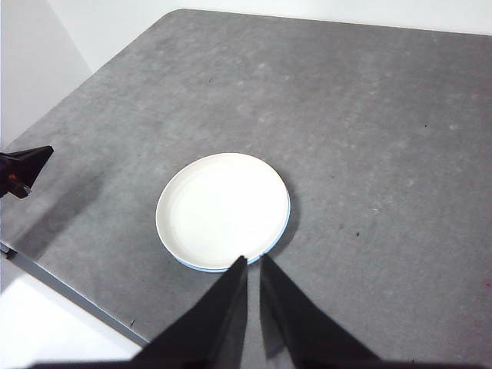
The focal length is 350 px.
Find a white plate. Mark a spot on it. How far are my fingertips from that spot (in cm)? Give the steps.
Where the fingertips would meet: at (254, 266), depth ~ 12.3 cm
White plate: at (224, 207), depth ~ 54.3 cm
Forward = object depth - fingertip depth = 54.3 - 12.3 = 42.0 cm
Right of the fingertips ~ -4.4 cm
Down from the fingertips ~ 0.9 cm
Distance = sqrt(forward**2 + right**2 + down**2) = sqrt(42.0**2 + (-4.4)**2 + 0.9**2) = 42.2 cm
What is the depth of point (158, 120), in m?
0.727
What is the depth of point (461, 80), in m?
0.629
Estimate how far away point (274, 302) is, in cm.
8.8
